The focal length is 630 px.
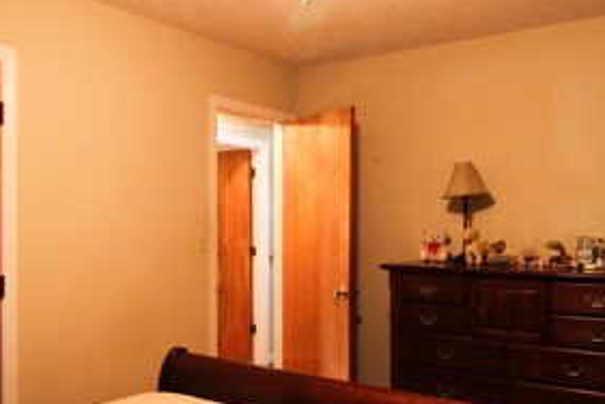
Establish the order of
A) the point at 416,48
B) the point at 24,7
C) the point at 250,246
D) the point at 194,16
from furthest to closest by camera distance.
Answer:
1. the point at 250,246
2. the point at 416,48
3. the point at 194,16
4. the point at 24,7

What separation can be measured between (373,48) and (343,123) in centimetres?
54

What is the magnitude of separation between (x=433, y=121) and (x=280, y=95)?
1098 millimetres

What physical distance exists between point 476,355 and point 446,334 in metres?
0.19

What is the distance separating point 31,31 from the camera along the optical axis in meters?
2.98

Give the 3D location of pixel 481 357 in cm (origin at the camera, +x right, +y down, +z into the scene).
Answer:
(93, 83, 333)

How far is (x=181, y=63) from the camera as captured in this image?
12.4 ft

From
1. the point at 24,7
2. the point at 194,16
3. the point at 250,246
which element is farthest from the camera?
the point at 250,246

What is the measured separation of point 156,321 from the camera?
355 centimetres

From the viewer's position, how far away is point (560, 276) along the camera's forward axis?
312 cm

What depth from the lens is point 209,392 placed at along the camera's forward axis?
2214mm

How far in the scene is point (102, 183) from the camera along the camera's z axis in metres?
3.29

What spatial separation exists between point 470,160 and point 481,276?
944 millimetres

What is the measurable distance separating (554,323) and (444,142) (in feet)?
4.66

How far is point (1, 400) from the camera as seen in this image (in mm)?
2743

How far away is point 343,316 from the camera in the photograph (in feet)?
13.3

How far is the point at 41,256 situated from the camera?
297 cm

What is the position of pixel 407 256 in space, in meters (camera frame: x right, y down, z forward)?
(0.69, 0.38, 4.24)

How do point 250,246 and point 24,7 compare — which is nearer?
point 24,7

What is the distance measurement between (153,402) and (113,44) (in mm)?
2066

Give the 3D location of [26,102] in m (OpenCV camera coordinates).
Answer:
(-1.30, -0.46, 2.95)

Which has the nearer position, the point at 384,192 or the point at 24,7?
the point at 24,7

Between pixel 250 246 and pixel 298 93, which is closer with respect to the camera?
pixel 298 93
